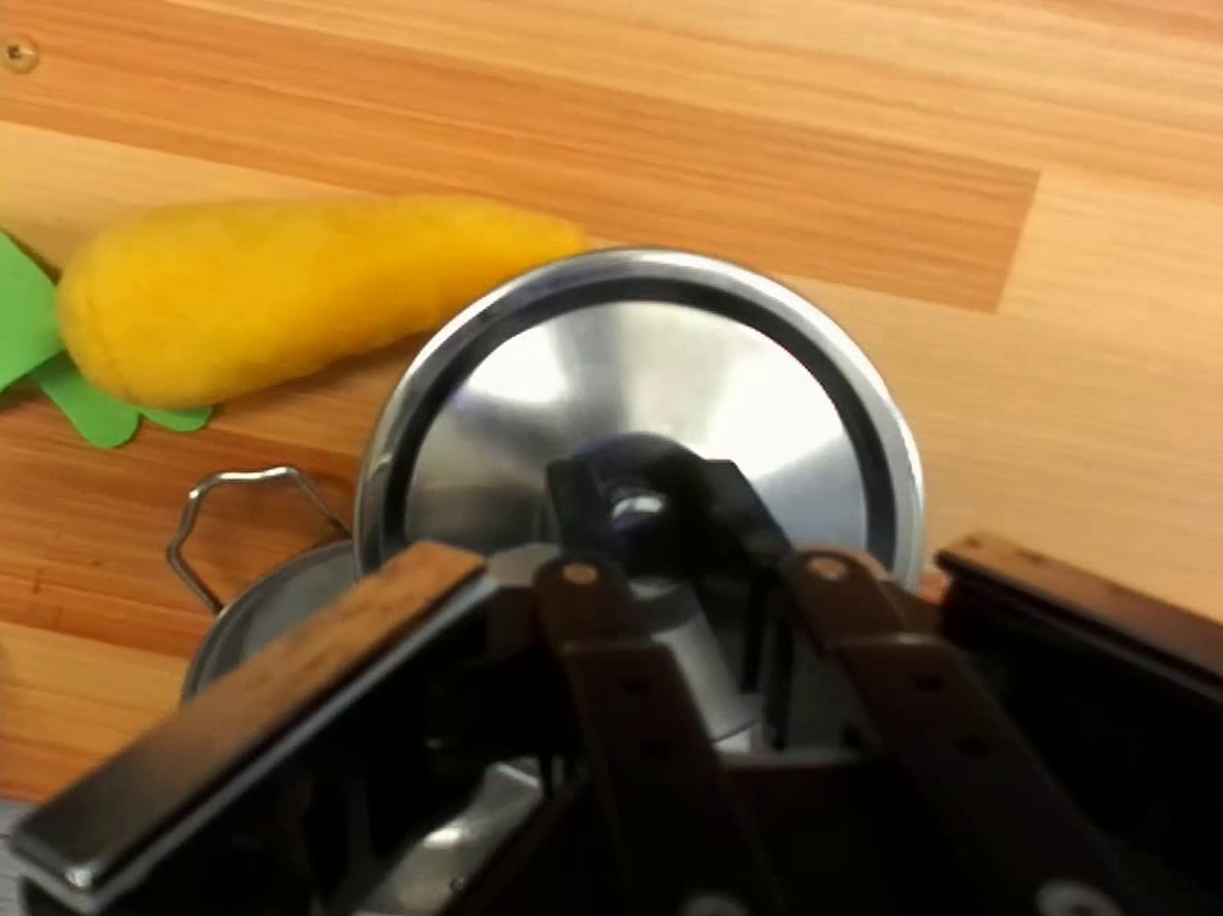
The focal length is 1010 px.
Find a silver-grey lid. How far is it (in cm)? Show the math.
Position in the image: (634, 340)
Endpoints: (384, 408), (902, 419)
Size in pixels = sqrt((902 - 384)^2 + (419 - 408)^2) = 518 px
Real size: about 9.1 cm
Distance = focal length * real size / size in pixels = 1010 * 9.1 / 518 = 17.7 cm
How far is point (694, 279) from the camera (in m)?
0.177
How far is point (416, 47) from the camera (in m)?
0.219
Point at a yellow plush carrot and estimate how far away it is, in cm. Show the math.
Position in the image: (217, 296)
Endpoints: (67, 346), (495, 203)
Size in pixels = sqrt((495 - 67)^2 + (346 - 203)^2) = 451 px
Real size: about 9.0 cm
Distance = focal length * real size / size in pixels = 1010 * 9.0 / 451 = 20.2 cm
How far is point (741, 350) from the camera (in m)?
0.179
